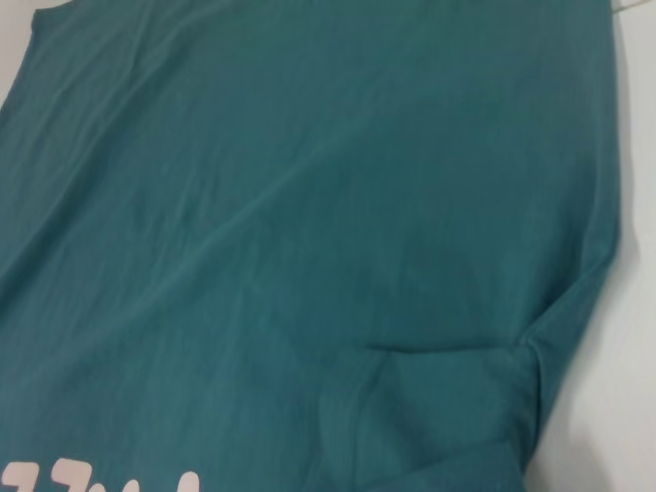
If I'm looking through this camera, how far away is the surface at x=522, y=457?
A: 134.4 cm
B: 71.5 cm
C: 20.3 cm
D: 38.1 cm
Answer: C
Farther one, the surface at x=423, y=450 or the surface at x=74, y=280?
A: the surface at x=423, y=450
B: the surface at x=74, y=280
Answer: B
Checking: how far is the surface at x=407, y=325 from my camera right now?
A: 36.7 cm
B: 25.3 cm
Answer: B
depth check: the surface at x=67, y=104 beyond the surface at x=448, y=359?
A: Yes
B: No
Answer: A
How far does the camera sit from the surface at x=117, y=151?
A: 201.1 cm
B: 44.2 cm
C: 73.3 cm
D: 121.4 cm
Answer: B
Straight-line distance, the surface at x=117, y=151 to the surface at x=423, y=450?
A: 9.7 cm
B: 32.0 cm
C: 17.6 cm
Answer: B
